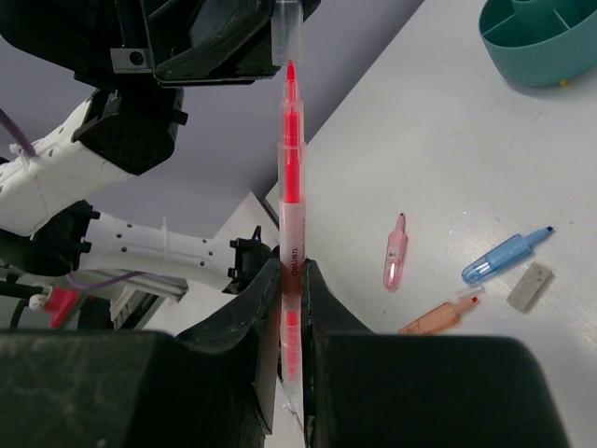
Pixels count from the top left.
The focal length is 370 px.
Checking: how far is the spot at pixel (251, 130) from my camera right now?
about 77.2 cm

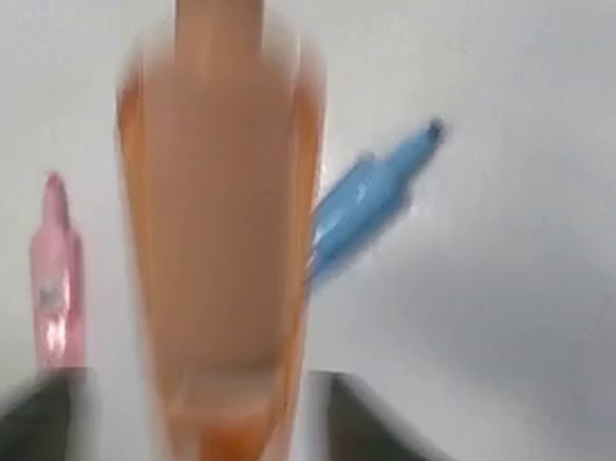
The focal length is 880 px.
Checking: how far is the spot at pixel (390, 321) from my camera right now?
about 39.5 cm

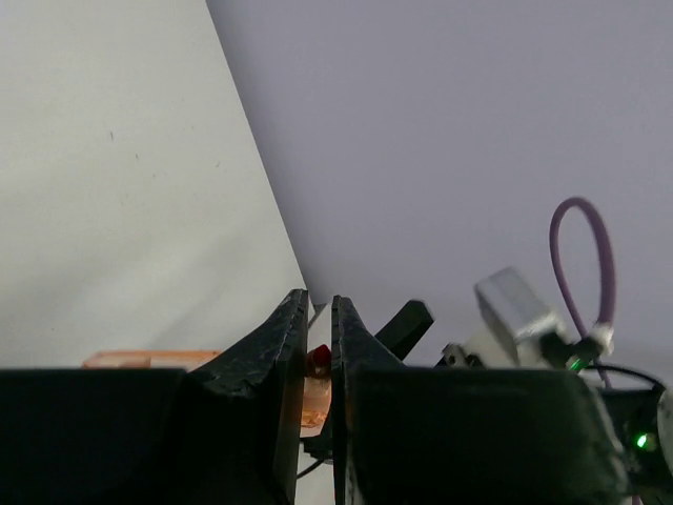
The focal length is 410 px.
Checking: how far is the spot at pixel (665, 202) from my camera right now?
about 59.1 cm

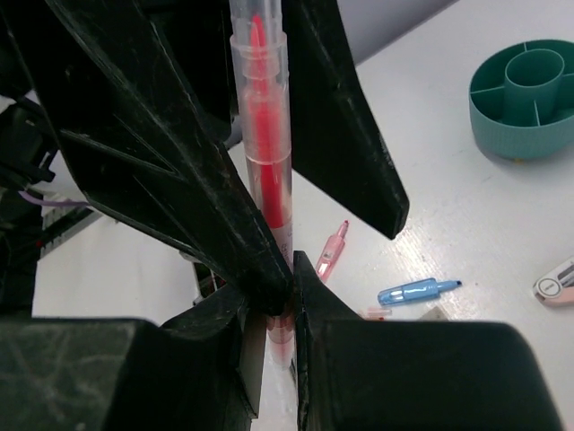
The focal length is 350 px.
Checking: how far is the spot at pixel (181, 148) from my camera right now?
about 7.6 cm

